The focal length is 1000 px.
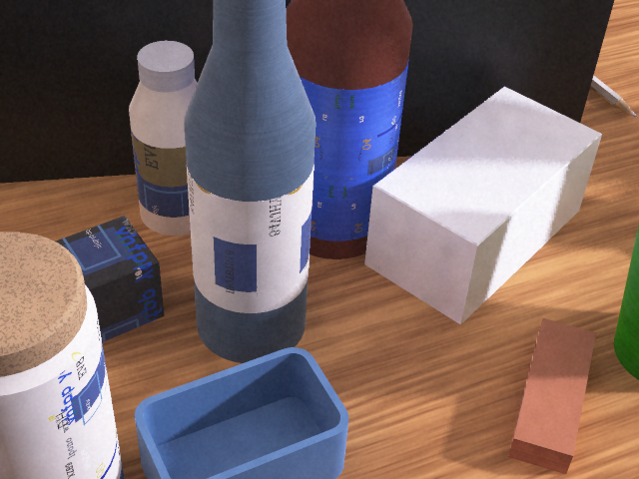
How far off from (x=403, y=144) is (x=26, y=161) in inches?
9.42

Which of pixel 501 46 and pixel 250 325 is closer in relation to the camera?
pixel 250 325

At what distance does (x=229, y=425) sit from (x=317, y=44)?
0.636 feet

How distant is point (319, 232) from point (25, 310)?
24.4cm

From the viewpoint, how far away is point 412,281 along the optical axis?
56.4 centimetres

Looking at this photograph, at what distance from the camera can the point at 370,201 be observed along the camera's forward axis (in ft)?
1.85

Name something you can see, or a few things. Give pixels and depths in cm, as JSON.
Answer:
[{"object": "tray", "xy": [247, 423], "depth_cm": 49.8}, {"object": "bottle", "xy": [162, 135], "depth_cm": 54.5}, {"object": "box", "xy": [479, 202], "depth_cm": 53.7}, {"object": "block", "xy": [553, 396], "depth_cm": 50.3}]

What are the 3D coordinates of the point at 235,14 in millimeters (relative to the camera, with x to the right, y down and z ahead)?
(-34, -90, 402)

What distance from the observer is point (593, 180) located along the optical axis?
2.140 ft

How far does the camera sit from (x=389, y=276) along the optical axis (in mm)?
576

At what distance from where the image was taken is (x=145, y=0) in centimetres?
55.3

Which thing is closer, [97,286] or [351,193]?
[97,286]

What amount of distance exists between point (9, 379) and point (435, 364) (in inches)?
9.82

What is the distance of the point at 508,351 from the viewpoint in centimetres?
54.3

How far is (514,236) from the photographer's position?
0.55 meters

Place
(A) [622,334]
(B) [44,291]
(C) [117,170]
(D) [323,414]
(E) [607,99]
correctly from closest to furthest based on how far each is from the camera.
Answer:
(B) [44,291] < (D) [323,414] < (A) [622,334] < (C) [117,170] < (E) [607,99]

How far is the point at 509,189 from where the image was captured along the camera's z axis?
545 millimetres

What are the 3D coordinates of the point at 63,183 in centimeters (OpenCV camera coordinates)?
(-16.1, -3.5, 62.7)
